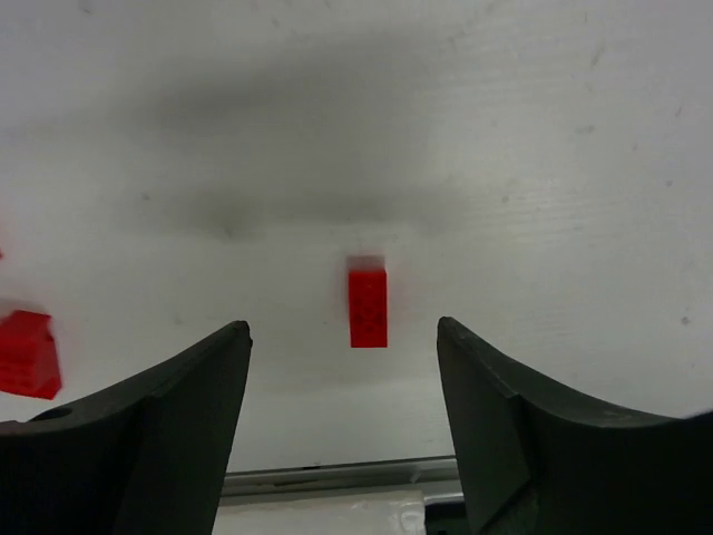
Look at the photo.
| distance from camera to the desk near (535, 167) | 165 mm |
| sensor-to-spot at (593, 288) distance | 194 mm |
| depth at the small red brick near (368, 308) | 183 mm |
| the spot at (459, 235) distance from viewpoint | 180 mm |
| sensor-to-spot at (311, 178) distance | 167 mm |
| camera-to-spot at (236, 54) distance | 144 mm |
| camera-to-spot at (137, 155) distance | 162 mm |
